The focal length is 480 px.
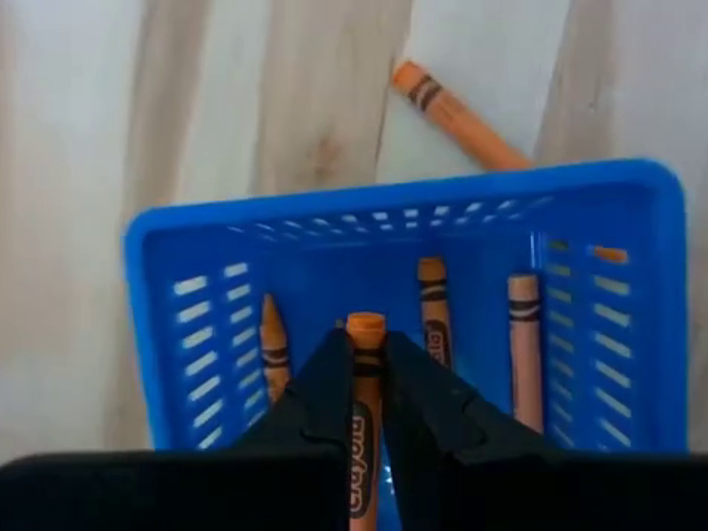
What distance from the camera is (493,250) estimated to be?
152 mm

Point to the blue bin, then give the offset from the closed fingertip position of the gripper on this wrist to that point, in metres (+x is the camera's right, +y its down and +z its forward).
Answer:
(202, 325), offset (-0.043, -0.004, 0.015)

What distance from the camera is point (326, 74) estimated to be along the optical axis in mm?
151

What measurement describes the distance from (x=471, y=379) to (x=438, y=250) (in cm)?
4.4

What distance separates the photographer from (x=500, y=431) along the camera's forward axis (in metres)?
0.065

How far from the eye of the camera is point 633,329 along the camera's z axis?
103 mm

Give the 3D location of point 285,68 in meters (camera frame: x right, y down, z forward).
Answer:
(-0.022, -0.063, 0.152)

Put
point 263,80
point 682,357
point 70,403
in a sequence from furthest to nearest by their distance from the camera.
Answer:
point 70,403, point 263,80, point 682,357

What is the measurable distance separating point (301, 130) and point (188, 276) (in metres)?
0.064

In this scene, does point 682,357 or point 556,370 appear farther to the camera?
point 556,370

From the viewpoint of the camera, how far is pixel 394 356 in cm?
9.0

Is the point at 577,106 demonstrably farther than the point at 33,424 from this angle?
No

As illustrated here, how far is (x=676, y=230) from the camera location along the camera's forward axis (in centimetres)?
9.1

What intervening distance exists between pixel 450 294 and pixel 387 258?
0.023m

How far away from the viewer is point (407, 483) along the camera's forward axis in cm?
7.5

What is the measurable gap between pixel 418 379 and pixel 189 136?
120 mm

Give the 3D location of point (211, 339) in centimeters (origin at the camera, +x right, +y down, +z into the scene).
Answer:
(-3.9, 2.0, 12.9)

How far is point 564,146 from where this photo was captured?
0.148 meters
